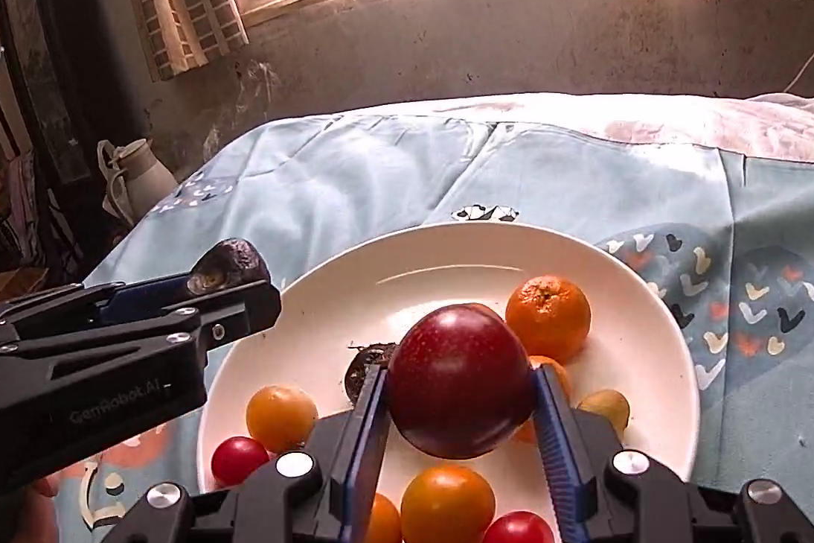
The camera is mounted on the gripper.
(1) Wider than 20 millimetres? I mean the red fruit. Return a boolean.
Solution: True
